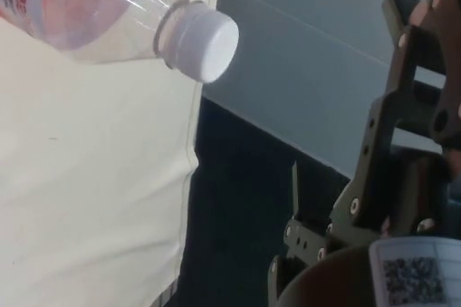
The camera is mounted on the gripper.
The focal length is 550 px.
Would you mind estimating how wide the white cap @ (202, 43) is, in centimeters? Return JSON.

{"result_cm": 3.0}

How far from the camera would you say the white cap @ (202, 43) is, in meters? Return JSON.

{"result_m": 0.234}

